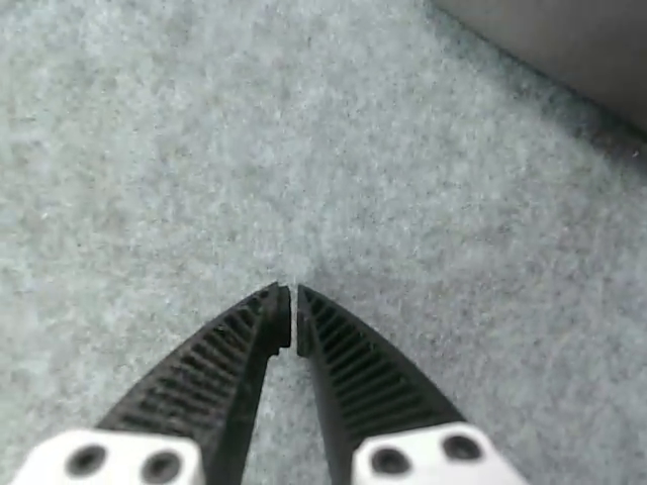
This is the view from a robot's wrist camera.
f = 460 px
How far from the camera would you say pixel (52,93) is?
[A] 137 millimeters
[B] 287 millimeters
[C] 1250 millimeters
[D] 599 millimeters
A
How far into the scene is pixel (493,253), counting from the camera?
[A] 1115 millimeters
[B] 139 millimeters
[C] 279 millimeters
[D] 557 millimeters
B
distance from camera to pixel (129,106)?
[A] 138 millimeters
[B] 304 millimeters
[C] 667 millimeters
A
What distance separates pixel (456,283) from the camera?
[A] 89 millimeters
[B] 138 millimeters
B
